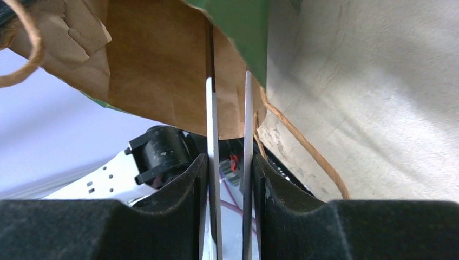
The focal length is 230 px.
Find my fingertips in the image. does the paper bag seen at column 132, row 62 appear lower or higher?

higher

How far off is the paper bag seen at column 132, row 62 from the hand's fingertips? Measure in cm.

roughly 10.9 centimeters

